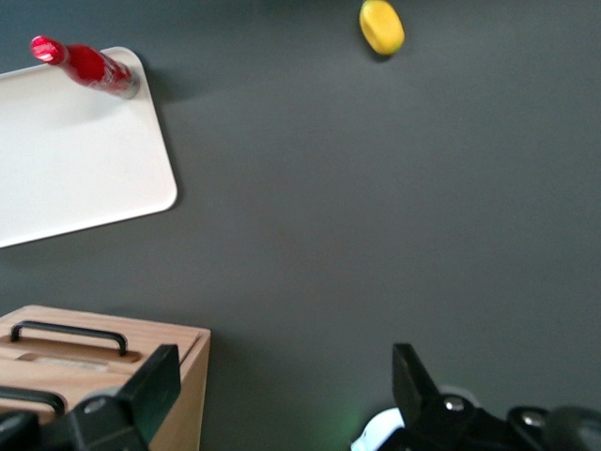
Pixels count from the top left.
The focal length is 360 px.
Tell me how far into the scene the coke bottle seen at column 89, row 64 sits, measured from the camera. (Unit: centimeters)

44.5 cm.

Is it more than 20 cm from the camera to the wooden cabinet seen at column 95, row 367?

Yes.

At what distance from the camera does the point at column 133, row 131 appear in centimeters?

59.4 cm.

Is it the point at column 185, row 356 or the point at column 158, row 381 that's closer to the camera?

The point at column 158, row 381.

